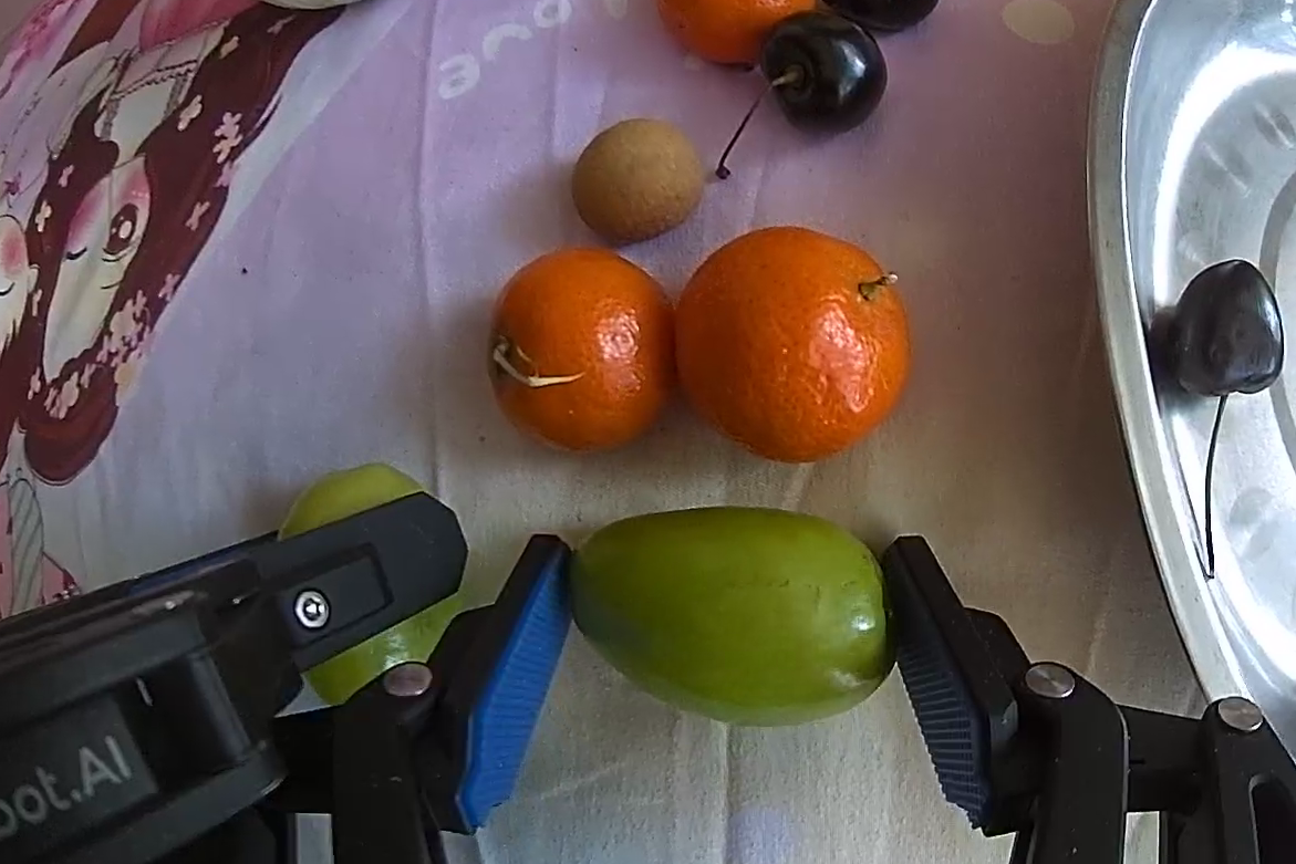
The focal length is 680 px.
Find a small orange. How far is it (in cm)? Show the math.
Pixel: (790, 325)
Edge pixels: (692, 278), (894, 404)
Apparent size = sqrt((894 - 692)**2 + (404 - 278)**2) = 238 px
True size ~ 3.9 cm
Depth = focal length * true size / apparent size = 680 * 3.9 / 238 = 11.1 cm
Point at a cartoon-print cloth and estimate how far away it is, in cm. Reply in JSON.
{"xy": [224, 241], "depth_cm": 15.8}
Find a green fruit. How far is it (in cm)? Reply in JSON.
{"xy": [740, 615], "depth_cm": 9.6}
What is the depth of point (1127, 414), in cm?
9.0
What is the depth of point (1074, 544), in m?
0.113
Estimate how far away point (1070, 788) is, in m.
0.055
